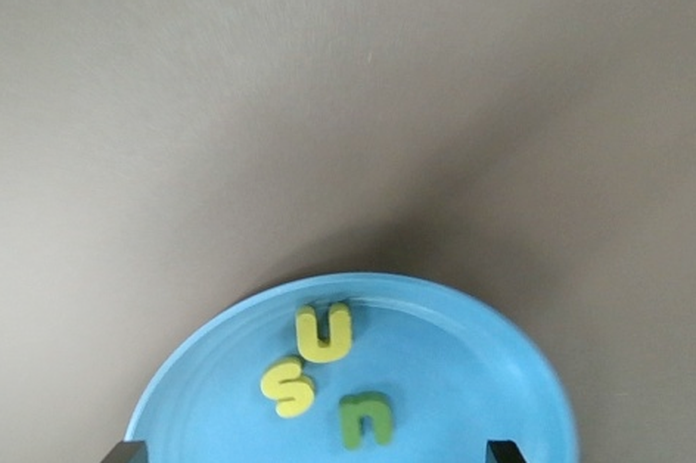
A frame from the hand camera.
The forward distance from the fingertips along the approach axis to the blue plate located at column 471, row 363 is 90mm.
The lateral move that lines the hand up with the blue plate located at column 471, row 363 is 62mm to the right.
